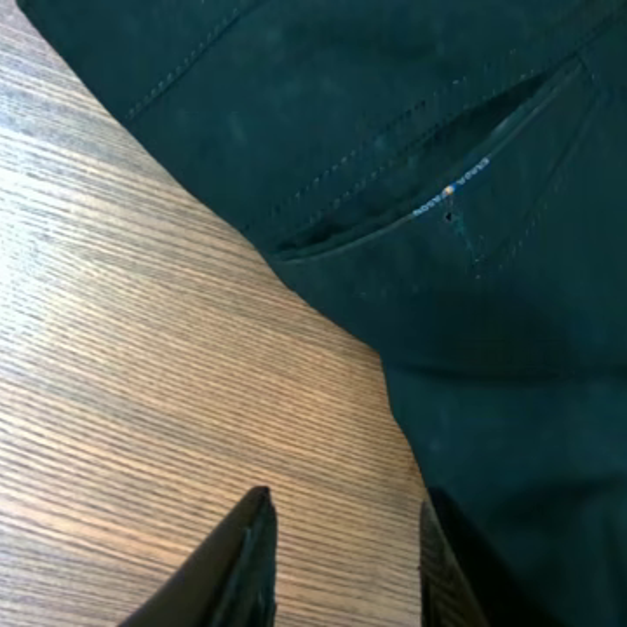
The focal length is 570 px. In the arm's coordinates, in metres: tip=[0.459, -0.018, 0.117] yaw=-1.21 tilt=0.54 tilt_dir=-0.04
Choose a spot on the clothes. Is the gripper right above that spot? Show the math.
Clothes: at (580, 262)
Spot straight below the gripper: (276, 413)
Offset right in the image ≈ 0.082 m
Offset up in the image ≈ 0.053 m
Image right, in the arm's axes = (cos(yaw), sin(yaw)) = (cos(-1.21), sin(-1.21)) = (0.353, -0.936)
Image up, in the arm's axes = (-sin(yaw), cos(yaw)) = (0.936, 0.353)
Move = offset right × image right + offset up × image up = 0.082 × (0.353, -0.936) + 0.053 × (0.936, 0.353) = (0.079, -0.058) m
Goal = tip + move = (0.459, -0.018) + (0.079, -0.058) = (0.538, -0.076) m
Distance to move = √(0.079² + (-0.058)²) = 0.098 m
Lined up (within 0.02 m)? 0.098 ≥ 0.02, so no
